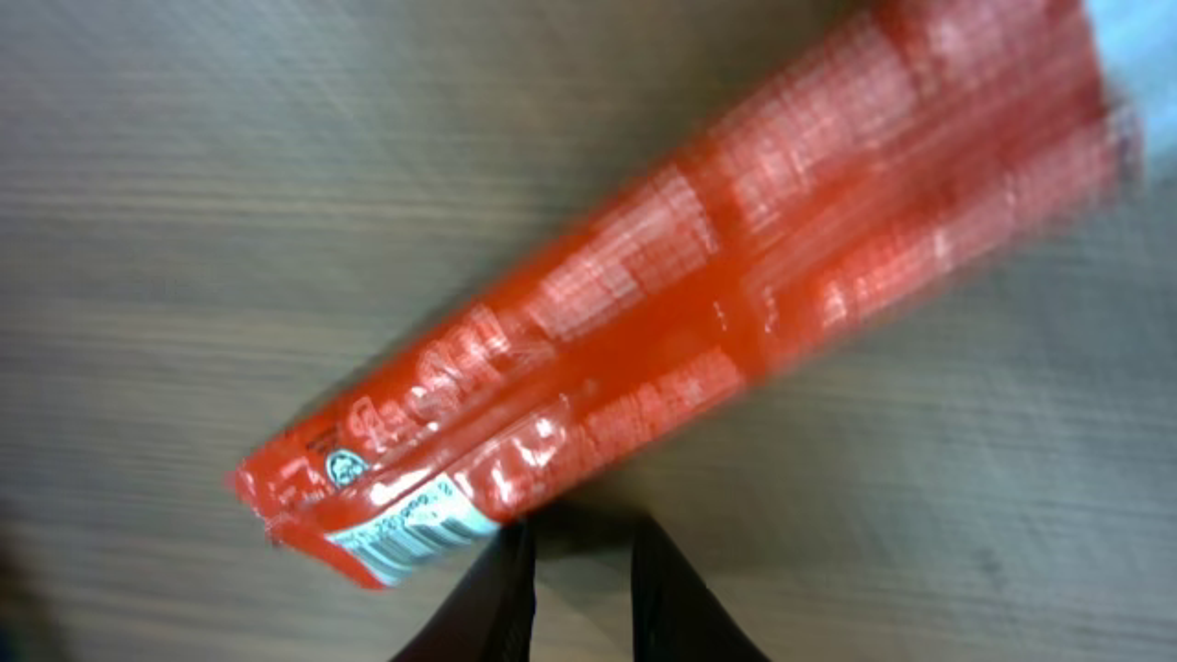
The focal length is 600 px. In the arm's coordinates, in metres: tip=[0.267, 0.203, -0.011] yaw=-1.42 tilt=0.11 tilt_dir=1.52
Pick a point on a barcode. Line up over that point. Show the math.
Barcode: pixel (434, 523)
Spot straight below the gripper: (582, 540)
Offset right in the image ≈ -0.020 m
Offset up in the image ≈ 0.011 m
Image right, in the arm's axes = (cos(yaw), sin(yaw)) = (cos(-1.42), sin(-1.42)) = (0.150, -0.989)
Image up, in the arm's axes = (-sin(yaw), cos(yaw)) = (0.989, 0.150)
Move = offset right × image right + offset up × image up = -0.020 × (0.150, -0.989) + 0.011 × (0.989, 0.150) = (0.008, 0.021) m
New position = tip + move = (0.267, 0.203) + (0.008, 0.021) = (0.275, 0.224) m
Length of the move = √(0.008² + 0.021²) = 0.022 m
Lined up to begin with (within 0.02 m)? 0.022 ≥ 0.02, so no
